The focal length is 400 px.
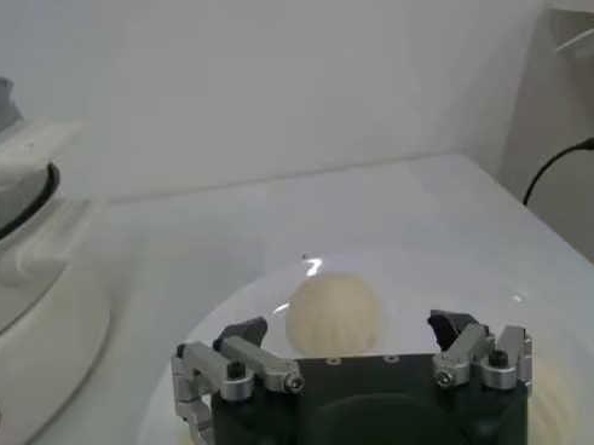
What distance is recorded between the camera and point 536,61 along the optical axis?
575 millimetres

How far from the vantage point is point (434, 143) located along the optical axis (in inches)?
25.15

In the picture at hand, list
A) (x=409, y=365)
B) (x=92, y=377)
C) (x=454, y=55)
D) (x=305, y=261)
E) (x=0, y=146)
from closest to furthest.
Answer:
(x=409, y=365) < (x=0, y=146) < (x=92, y=377) < (x=305, y=261) < (x=454, y=55)

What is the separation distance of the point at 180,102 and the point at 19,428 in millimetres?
424

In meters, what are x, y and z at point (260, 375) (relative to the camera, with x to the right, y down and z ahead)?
(-0.014, 0.058, 0.152)

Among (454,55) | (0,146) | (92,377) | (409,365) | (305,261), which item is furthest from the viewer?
(454,55)

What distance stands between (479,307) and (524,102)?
427mm

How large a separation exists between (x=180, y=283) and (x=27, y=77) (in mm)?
358

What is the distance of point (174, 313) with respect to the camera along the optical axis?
15.80 inches

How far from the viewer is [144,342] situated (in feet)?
1.222

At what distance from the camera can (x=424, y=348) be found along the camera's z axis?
31.5 cm

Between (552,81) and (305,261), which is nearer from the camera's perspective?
(305,261)

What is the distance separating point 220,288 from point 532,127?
0.559 meters

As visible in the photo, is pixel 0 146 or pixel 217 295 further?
pixel 217 295

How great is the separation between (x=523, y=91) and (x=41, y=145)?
635 mm

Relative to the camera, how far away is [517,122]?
628 millimetres

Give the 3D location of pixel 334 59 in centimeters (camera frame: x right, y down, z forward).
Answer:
(5.3, -22.8, 56.0)

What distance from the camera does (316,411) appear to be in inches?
5.23

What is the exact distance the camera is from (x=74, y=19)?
0.518 metres

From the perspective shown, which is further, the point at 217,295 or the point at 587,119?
the point at 587,119

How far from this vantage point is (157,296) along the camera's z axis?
42.8 cm

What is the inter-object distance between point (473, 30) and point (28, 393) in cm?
64.7

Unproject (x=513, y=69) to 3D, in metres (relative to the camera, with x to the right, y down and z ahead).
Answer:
(0.329, -0.232, 0.582)
